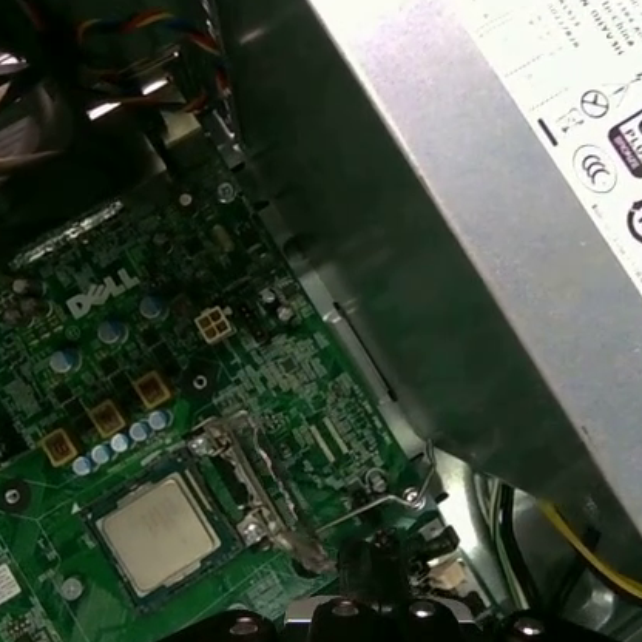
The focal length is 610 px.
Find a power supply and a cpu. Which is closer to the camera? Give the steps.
Power supply: pixel (534, 164), depth ~ 8.9 cm
Cpu: pixel (156, 530), depth ~ 20.9 cm
Comparison: 8.9 < 20.9
Answer: power supply
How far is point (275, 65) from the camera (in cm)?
12.5
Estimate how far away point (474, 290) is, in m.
0.093
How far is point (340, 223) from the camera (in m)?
0.153
